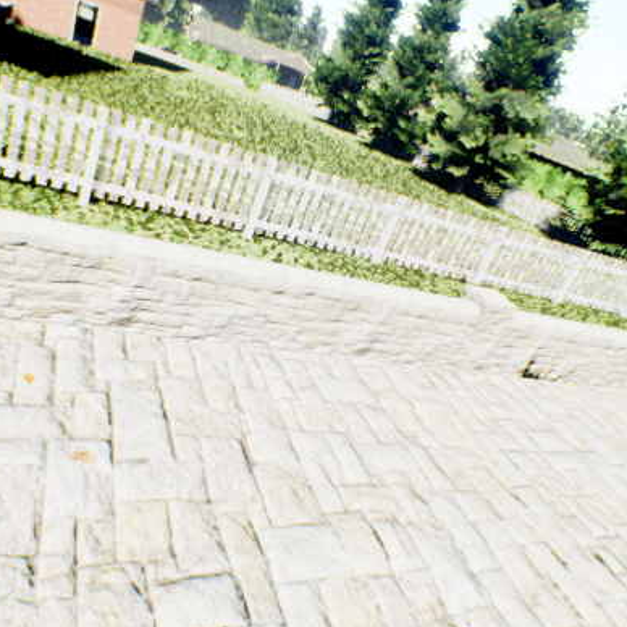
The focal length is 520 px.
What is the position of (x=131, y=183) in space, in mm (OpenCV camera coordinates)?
(-2591, -1859, 7116)

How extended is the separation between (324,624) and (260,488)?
0.91 m

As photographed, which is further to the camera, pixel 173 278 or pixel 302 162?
pixel 302 162

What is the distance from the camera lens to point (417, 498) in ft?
13.2

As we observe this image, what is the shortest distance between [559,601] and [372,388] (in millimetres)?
2234

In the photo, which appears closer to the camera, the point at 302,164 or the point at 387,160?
the point at 302,164

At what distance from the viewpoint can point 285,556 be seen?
3103mm

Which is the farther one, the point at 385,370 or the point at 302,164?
the point at 302,164

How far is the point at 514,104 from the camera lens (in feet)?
73.5

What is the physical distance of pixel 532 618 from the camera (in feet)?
11.2

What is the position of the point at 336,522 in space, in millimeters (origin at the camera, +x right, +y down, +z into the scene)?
(142, 1357, 3488)

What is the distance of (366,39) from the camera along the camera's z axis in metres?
33.6

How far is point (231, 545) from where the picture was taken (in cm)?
303

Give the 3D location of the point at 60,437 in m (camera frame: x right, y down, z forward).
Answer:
(-1.59, 0.76, 3.22)

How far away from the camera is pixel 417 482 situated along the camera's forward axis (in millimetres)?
4179

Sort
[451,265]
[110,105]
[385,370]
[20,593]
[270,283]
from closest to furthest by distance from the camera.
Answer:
[20,593] < [270,283] < [385,370] < [451,265] < [110,105]

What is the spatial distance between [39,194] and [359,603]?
6267mm

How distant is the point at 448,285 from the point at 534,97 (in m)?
15.8

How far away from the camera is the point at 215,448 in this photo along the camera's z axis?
3.66m

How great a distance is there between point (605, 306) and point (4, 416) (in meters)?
12.7

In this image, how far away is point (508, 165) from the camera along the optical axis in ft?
77.9

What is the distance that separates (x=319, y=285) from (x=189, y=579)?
2.85 metres

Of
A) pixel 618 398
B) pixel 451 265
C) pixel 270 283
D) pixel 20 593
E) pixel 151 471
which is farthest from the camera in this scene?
pixel 451 265
